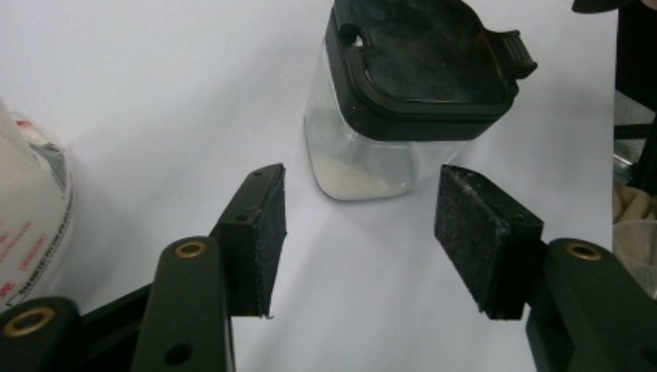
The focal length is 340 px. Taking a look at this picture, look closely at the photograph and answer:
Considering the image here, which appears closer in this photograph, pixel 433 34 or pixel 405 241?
pixel 433 34

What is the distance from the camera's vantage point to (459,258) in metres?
0.091

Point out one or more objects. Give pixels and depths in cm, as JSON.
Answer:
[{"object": "jar", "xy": [395, 117], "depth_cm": 12.7}]

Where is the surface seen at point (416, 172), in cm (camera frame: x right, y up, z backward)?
(5.4, 0.8, -20.8)

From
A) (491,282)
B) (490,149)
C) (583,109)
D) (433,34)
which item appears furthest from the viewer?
(583,109)

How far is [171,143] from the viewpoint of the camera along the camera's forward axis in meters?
0.192

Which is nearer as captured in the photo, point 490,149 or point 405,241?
point 405,241

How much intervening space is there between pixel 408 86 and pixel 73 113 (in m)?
0.183

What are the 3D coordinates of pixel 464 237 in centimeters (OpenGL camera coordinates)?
(3.6, -1.4, -8.9)

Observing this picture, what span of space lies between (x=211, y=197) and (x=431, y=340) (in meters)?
0.141

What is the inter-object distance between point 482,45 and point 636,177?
4.828 feet

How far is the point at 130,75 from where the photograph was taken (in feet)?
0.675

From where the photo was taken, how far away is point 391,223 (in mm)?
201

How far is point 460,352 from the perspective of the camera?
17.8 centimetres

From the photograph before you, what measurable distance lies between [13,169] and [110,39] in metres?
0.146

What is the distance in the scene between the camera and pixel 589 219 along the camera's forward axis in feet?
0.777

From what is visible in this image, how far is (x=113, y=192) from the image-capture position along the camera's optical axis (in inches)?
6.83

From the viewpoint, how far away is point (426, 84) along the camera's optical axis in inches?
5.25
